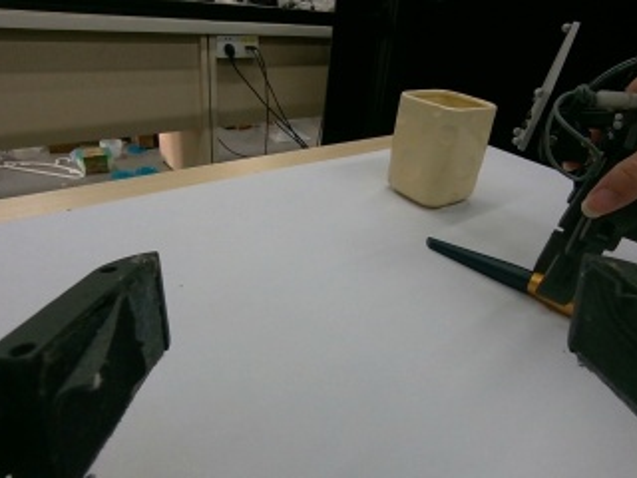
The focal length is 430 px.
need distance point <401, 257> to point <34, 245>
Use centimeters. 32.8
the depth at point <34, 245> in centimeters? 39.6
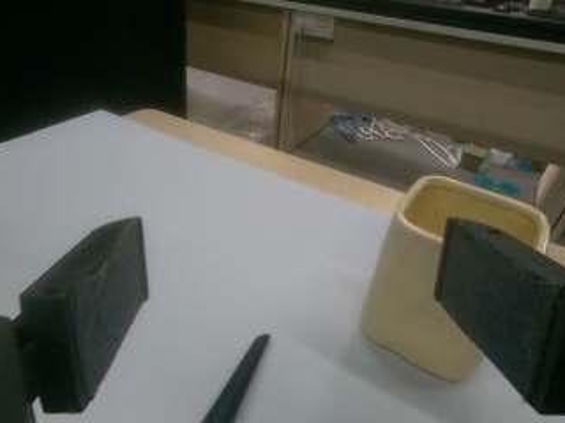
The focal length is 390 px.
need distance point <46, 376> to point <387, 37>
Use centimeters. 160.4
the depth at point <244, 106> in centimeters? 231.4
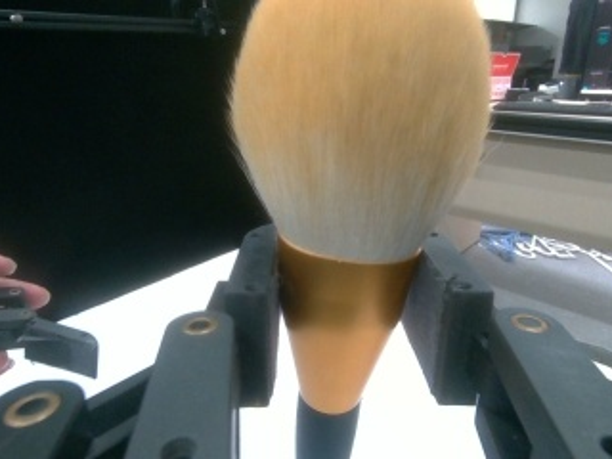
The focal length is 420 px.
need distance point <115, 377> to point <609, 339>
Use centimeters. 166.3
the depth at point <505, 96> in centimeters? 176.0
